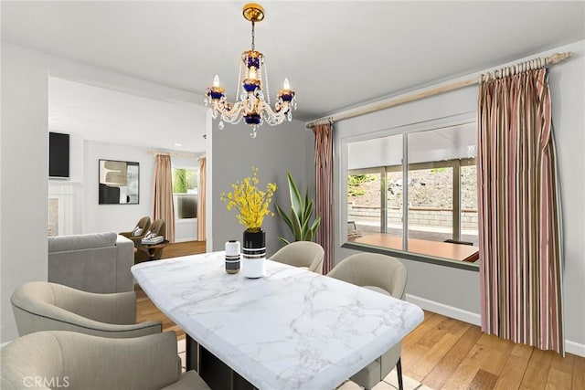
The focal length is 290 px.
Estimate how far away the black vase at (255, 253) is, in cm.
159.1
